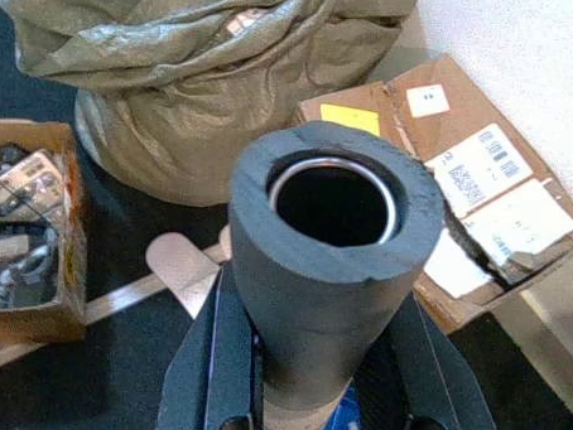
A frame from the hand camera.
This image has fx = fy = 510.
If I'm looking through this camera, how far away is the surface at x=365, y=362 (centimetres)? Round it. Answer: 9 cm
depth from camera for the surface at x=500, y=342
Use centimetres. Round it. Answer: 99 cm
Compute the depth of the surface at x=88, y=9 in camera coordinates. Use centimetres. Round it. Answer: 69 cm
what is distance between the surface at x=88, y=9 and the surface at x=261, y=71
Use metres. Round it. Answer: 0.26 m
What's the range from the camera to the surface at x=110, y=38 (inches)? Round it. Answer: 26 in
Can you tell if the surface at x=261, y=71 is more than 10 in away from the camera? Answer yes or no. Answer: yes
